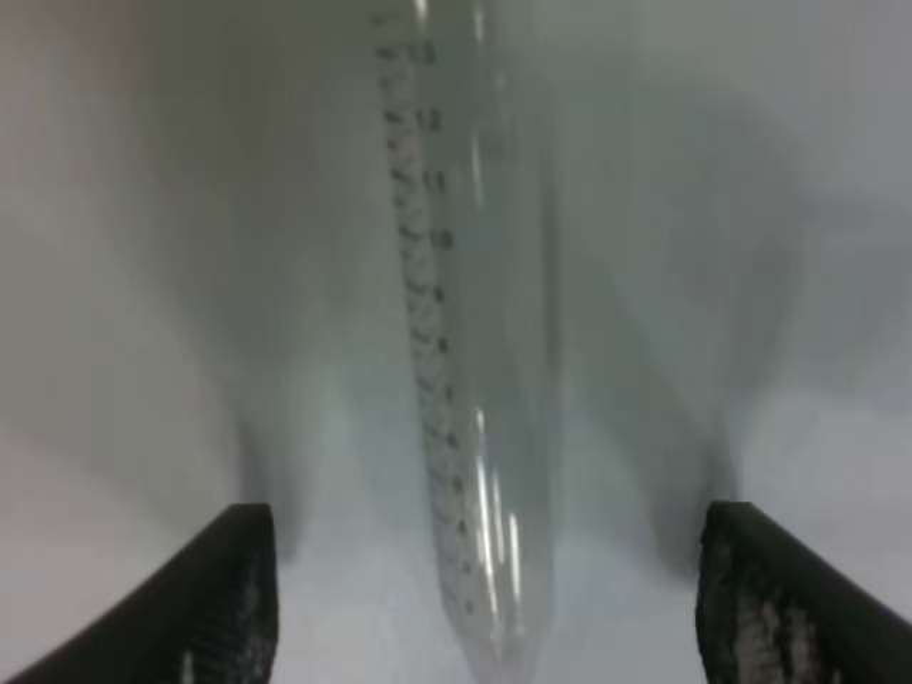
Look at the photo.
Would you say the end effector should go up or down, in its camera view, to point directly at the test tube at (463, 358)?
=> up
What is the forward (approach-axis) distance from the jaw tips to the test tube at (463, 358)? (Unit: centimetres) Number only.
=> 0.9
